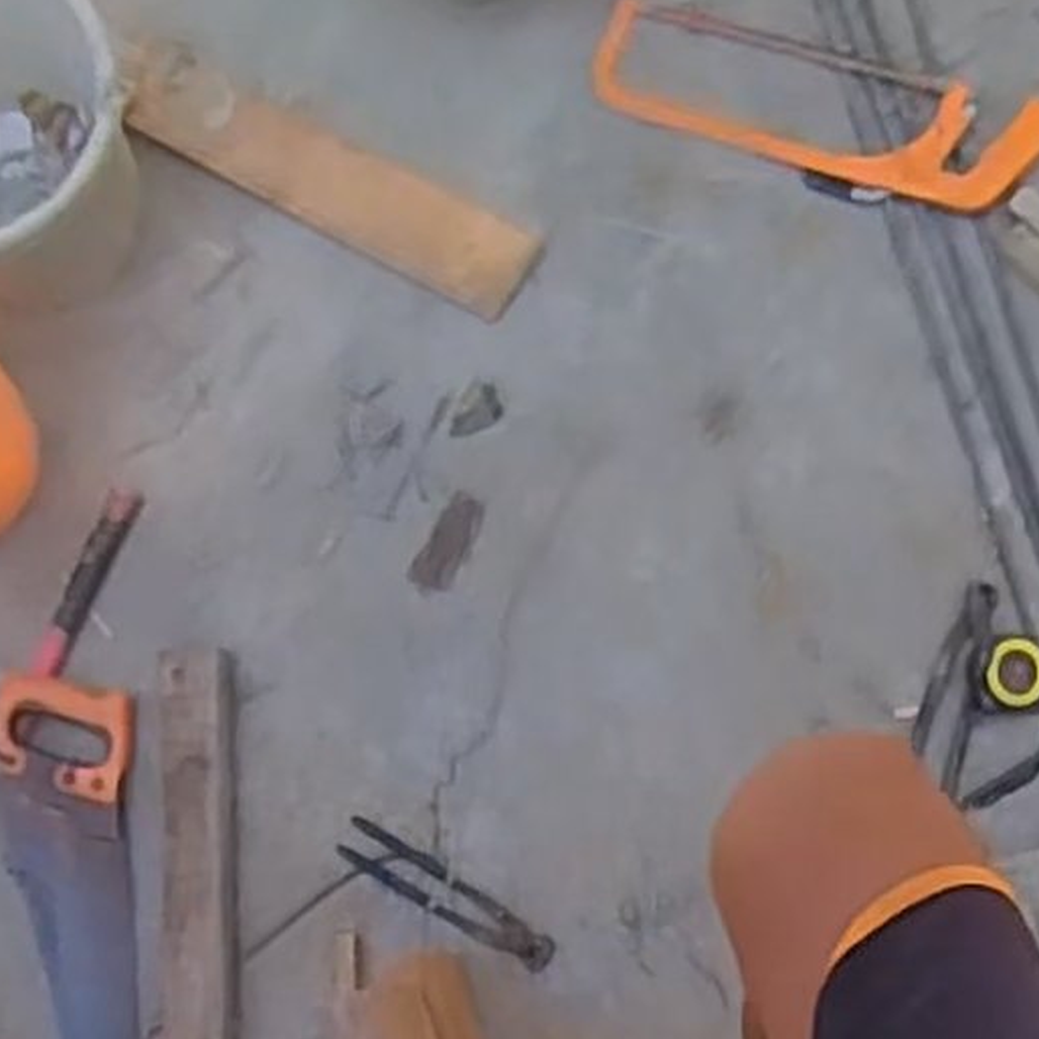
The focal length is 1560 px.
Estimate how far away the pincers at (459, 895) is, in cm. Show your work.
Endpoints: (345, 841), (551, 962)
Physical size ~ 21.8 cm
Size in the image = sqrt((551 - 345)**2 + (962 - 841)**2) = 239 px
Depth = focal length * physical size / size in the image = 1560 * 21.8 / 239 = 142.3 cm
